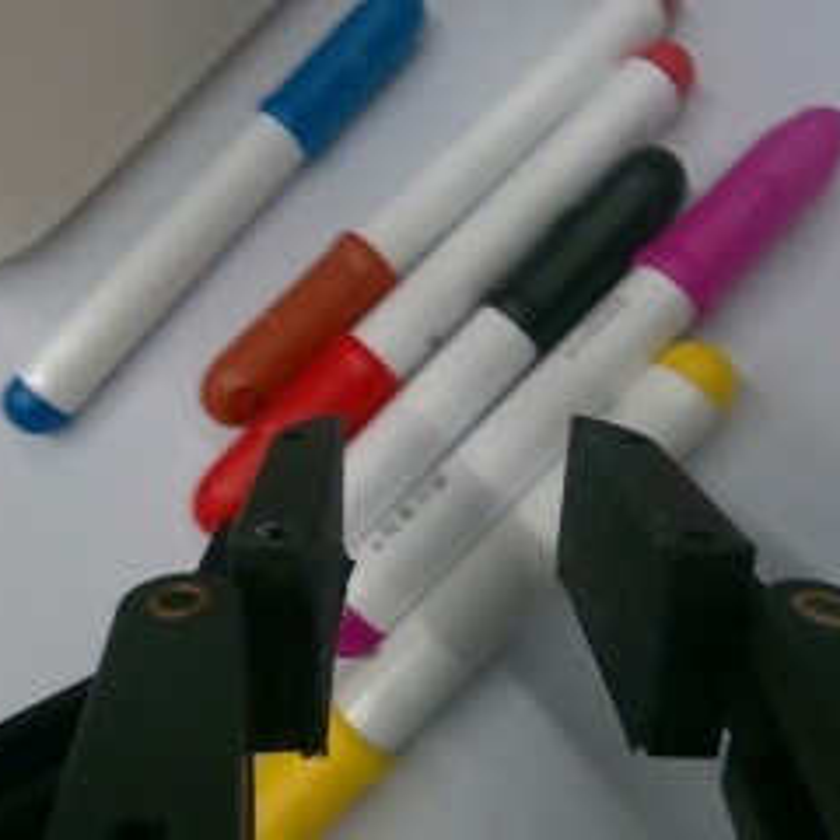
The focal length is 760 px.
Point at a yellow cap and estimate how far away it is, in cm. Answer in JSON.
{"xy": [306, 789], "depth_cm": 12.6}
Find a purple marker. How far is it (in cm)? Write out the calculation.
Location: (719, 236)
Edge pixels: (554, 347), (607, 398)
Apparent span = √((607 - 554)² + (398 - 347)²) = 74 px
Real span ≈ 1.3 cm
Distance = focal length · real span / apparent span = 760 · 1.3 / 74 = 13.4 cm
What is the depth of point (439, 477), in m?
0.14
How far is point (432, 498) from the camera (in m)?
0.14
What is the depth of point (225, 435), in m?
0.17
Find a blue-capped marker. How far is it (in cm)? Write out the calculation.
Location: (358, 57)
Edge pixels: (193, 191), (236, 231)
Apparent span = √((236 - 193)² + (231 - 191)²) = 59 px
Real span ≈ 1.3 cm
Distance = focal length · real span / apparent span = 760 · 1.3 / 59 = 16.7 cm
